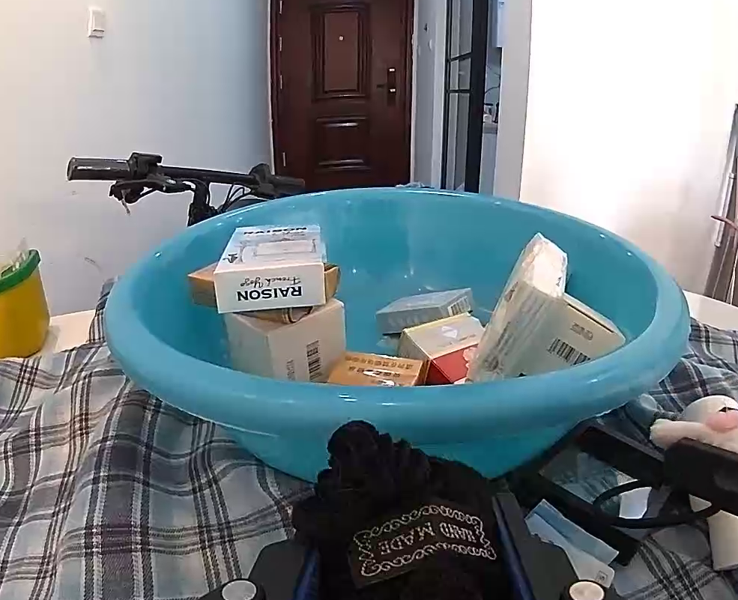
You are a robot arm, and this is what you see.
**Let me know the depth of the blue basin near (279, 404). (in centimetres)**
13.6cm.

**Out of point (129, 226) and point (138, 288), which is closer in?**
Point (138, 288).

**Is point (37, 433) more in the foreground than point (351, 344)? (Y/N)**
Y.

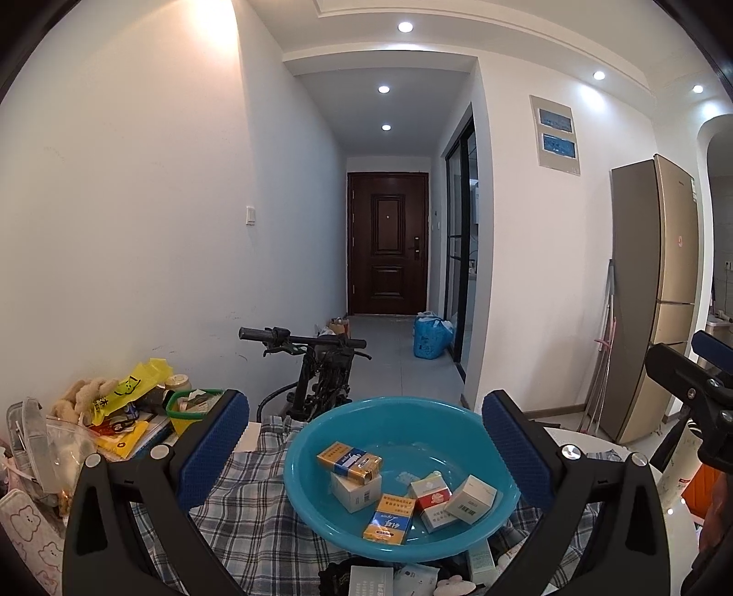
**Let me know the depth of the round blue plastic basin near (320, 435). (in centimetres)**
43.1cm.

**Out of point (557, 455) and point (301, 147), which is closer in?**
Point (557, 455).

**Is point (166, 149) more in the foreground than point (431, 224)? (Y/N)**
Y.

